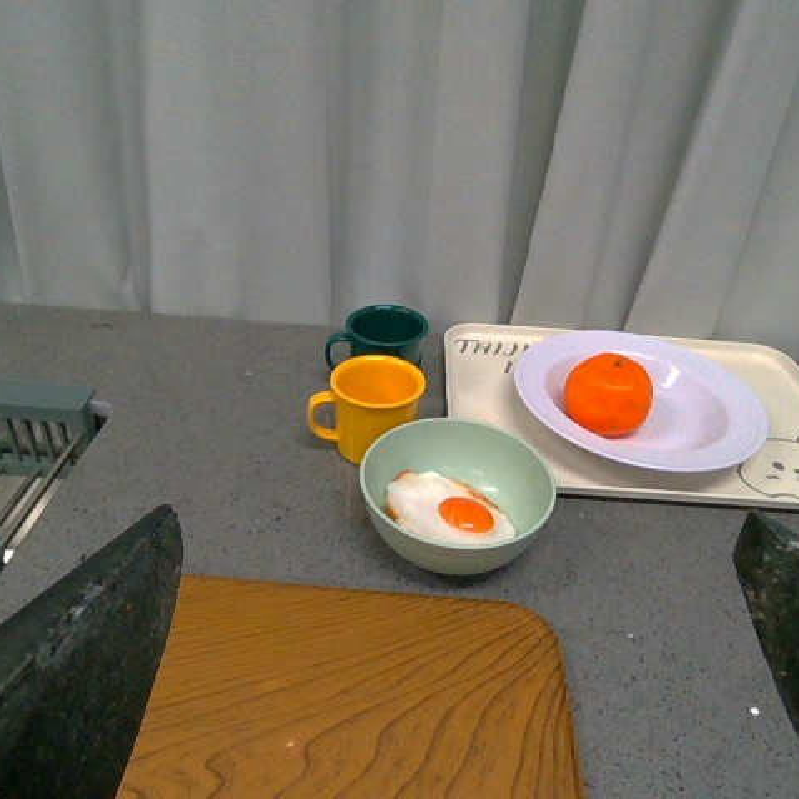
Q1. How far off is the wooden board near 310,691 from the fingertips in each gripper direction?
A1. Left by 5.4 cm / down by 24.6 cm / forward by 15.6 cm

